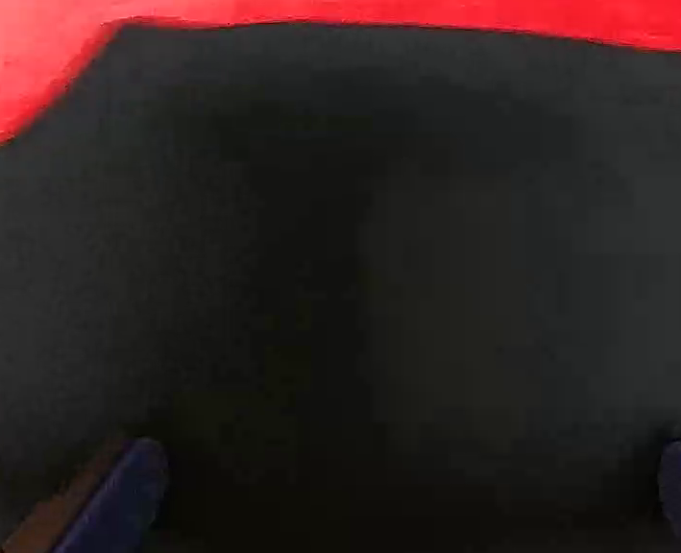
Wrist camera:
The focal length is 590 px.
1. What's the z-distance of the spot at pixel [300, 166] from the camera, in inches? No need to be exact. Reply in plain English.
Along the camera's viewing axis, the spot at pixel [300, 166] is 5 in out.
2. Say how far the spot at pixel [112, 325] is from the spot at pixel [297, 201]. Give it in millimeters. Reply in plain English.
A string stretched from the spot at pixel [112, 325] to the spot at pixel [297, 201] would measure 49 mm.
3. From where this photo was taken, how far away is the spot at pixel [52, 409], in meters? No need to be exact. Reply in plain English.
The range from the camera to the spot at pixel [52, 409] is 0.12 m.
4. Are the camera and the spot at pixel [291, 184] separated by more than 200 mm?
no
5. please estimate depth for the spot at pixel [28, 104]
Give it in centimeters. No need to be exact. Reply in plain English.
The spot at pixel [28, 104] is at a depth of 17 cm.
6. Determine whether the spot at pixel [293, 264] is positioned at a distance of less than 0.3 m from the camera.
yes
